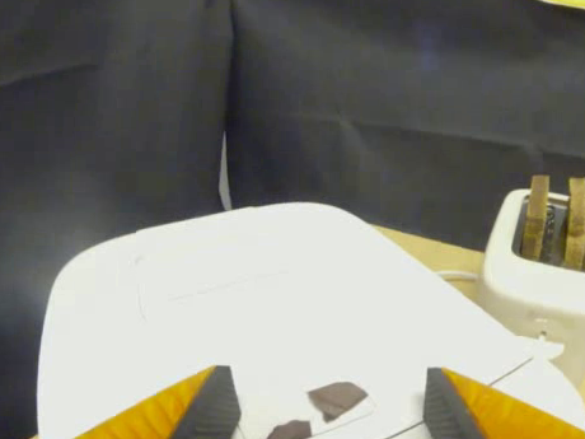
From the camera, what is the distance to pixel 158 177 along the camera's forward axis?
0.842m

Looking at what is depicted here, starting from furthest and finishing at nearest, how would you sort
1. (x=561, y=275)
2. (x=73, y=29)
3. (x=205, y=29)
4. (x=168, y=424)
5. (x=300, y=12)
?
(x=205, y=29)
(x=300, y=12)
(x=73, y=29)
(x=561, y=275)
(x=168, y=424)

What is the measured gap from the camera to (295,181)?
0.890 metres

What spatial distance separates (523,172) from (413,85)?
259 mm

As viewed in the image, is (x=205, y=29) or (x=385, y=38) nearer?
(x=385, y=38)

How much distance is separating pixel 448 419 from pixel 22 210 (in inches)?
30.07

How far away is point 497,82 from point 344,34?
0.979 feet

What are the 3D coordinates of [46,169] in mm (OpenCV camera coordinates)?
(-457, -99, 648)

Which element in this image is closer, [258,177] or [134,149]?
[134,149]

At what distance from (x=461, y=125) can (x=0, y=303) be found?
37.23 inches

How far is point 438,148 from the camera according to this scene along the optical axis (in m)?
0.683

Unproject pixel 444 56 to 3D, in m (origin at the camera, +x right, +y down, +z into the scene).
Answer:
(0.253, -0.312, 0.599)

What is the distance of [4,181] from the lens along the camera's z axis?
59.0 cm

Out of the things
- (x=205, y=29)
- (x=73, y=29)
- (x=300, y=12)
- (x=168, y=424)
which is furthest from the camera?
(x=205, y=29)

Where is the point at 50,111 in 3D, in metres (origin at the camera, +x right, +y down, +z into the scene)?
(-0.440, -0.214, 0.615)

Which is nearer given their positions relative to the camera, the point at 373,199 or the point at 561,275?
the point at 561,275

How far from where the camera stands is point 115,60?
26.49 inches

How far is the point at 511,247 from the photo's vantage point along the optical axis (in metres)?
0.350

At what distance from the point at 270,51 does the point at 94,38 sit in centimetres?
36.2

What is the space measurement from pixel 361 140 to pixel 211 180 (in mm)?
390

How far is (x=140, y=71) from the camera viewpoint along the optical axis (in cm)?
72.4

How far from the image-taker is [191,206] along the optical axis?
94.1 centimetres

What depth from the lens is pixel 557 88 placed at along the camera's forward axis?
51.7cm
